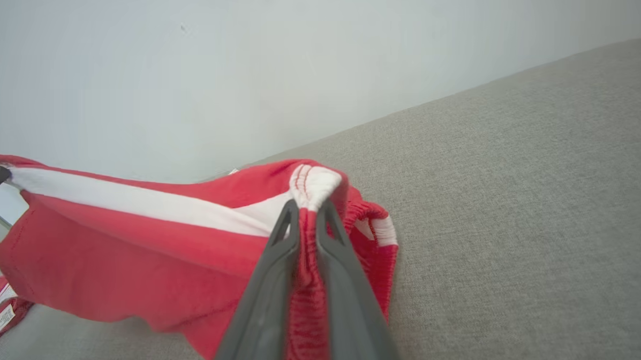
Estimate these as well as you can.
Tell me how far into the scene pixel (382, 85) sits, measured from the camera. Answer in a sentence. Answer: Measured from the camera, pixel (382, 85) is 54.4cm away.
Seen from the camera, which is farther off, pixel (77, 130) or pixel (392, 12)? Answer in a sentence. Answer: Seen from the camera, of pixel (77, 130) and pixel (392, 12) the further one is pixel (77, 130).
How far is pixel (508, 132) from me, looking through this camera? Answer in a sentence. Answer: Pixel (508, 132) has a depth from the camera of 24.1cm.
